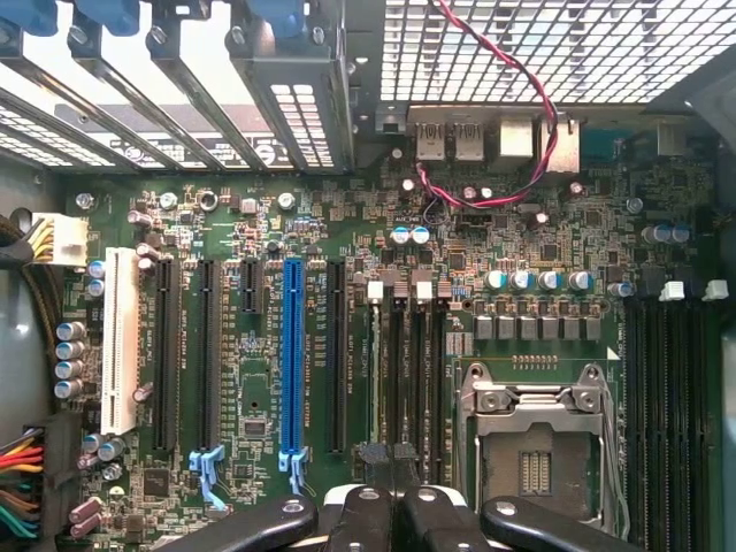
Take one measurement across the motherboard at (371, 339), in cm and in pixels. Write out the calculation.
Real span ≈ 30.5 cm
Endpoints: (85, 340), (711, 339)
Apparent span = √((711 - 85)² + (340 - 339)²) = 626 px
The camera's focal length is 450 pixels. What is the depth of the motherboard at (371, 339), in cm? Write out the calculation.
Depth = focal length · real span / apparent span = 450 · 30.5 / 626 = 21.9 cm
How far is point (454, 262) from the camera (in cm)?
22.1
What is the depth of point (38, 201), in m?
0.21
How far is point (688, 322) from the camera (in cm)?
21.6
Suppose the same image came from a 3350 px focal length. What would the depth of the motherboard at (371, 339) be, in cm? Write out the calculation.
Depth = focal length · real span / apparent span = 3350 · 30.5 / 626 = 163.2 cm
